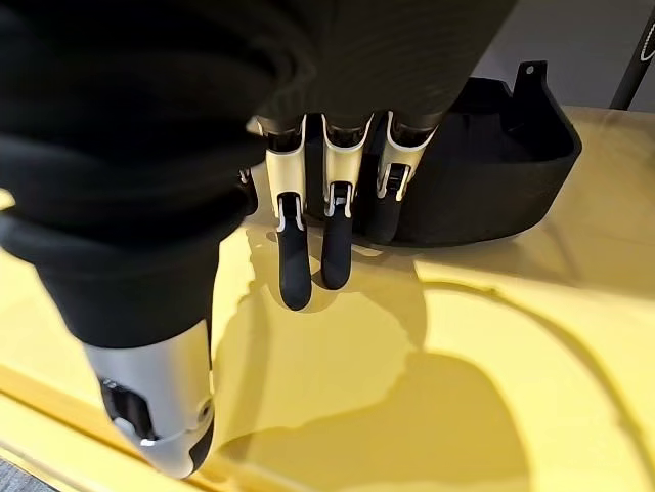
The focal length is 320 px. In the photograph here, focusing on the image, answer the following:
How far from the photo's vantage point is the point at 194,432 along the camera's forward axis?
3.34 inches

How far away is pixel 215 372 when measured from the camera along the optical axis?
0.151 metres

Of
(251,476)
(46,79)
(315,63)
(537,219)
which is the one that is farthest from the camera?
(537,219)

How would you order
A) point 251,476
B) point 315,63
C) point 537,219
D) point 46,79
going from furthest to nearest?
point 537,219 > point 251,476 > point 315,63 > point 46,79

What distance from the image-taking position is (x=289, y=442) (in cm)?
13.4

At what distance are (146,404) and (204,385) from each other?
0.52 inches

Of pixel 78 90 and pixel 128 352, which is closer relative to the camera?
pixel 78 90

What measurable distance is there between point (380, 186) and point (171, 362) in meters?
0.111

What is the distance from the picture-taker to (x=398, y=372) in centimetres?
15.3

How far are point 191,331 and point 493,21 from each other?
3.39 inches

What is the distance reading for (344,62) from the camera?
6.4 centimetres

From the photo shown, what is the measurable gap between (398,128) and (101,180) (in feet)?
0.340

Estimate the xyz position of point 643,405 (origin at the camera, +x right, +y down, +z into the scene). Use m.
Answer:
(0.150, 0.065, 0.144)

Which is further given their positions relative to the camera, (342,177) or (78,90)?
(342,177)

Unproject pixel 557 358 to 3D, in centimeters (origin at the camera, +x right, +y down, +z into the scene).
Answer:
(12.2, 4.8, 16.2)

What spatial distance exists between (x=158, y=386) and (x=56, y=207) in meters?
0.045

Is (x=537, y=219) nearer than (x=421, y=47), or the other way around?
(x=421, y=47)

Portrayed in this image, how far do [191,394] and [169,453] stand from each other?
19mm

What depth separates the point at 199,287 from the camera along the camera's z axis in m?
0.066

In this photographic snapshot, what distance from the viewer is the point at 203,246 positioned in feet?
0.193

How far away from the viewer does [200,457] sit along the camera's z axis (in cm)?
9.1

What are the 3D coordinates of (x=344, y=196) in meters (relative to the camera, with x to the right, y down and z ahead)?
(0.015, -0.030, 0.146)

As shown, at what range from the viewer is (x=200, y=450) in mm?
89
